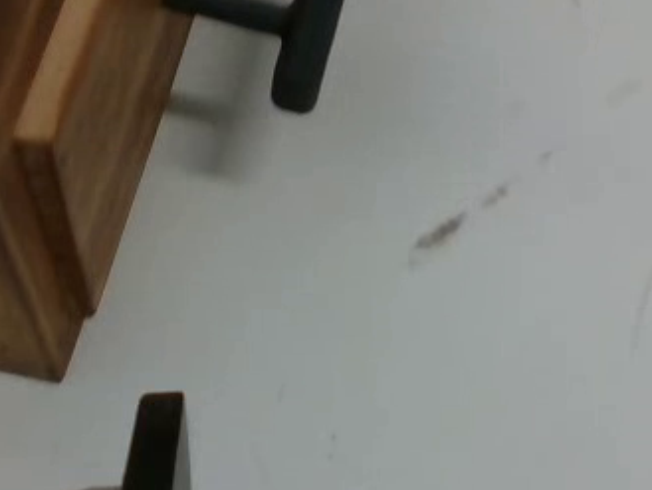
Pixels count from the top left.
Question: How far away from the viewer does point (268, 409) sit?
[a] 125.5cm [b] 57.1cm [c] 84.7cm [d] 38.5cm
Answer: [d]

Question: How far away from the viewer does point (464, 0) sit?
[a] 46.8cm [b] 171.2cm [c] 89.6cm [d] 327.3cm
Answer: [a]

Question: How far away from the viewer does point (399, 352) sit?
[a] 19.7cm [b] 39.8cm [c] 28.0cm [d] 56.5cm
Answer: [b]

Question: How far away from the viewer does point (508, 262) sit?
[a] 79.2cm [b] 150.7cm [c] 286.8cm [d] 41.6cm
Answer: [d]

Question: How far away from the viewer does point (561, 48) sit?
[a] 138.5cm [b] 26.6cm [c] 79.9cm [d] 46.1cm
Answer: [d]

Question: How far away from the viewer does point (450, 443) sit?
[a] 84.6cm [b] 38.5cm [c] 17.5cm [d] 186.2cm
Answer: [b]

